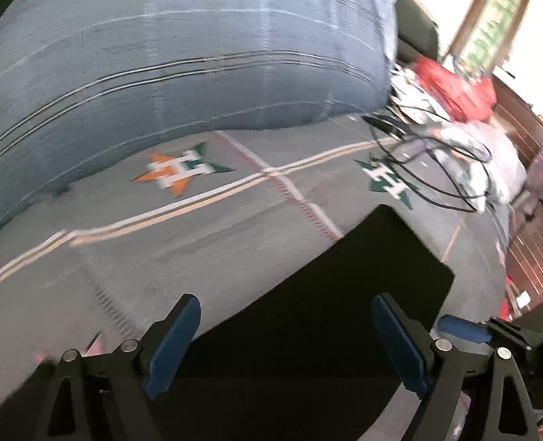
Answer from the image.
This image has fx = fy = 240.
Operator: Guess how far the black pants near (321, 314) is from the lens.
Robot: Approximately 0.143 metres
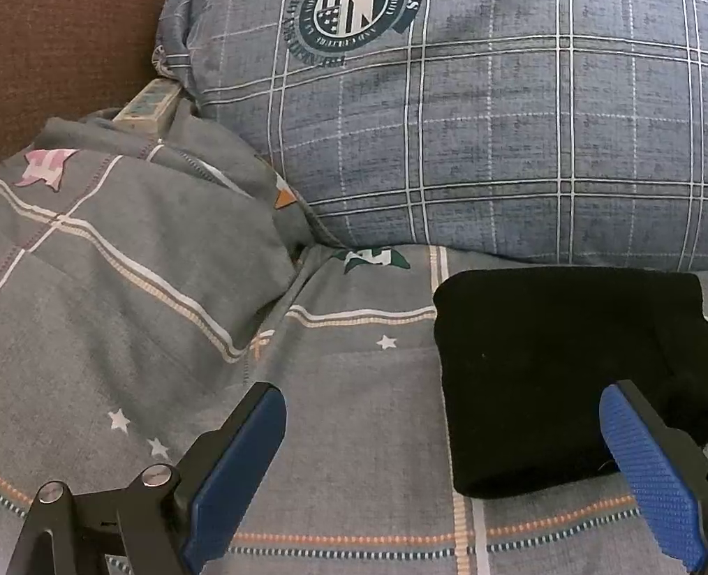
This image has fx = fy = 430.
Operator: Guess how far point (444, 34) is from the lens.
Robot: Approximately 0.389 metres
